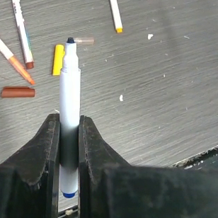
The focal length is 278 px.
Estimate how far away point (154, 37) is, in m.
0.419
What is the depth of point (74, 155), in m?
0.131
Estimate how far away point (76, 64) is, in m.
0.118
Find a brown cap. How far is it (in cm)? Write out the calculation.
Pixel: (18, 92)
Edges: (1, 92), (35, 92)
Span in pixels = 35 - 1 = 34 px
Real span ~ 4.2 cm
Distance = focal length * real span / span in pixels = 278 * 4.2 / 34 = 34.3 cm
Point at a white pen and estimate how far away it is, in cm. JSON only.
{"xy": [69, 85], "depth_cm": 12.0}
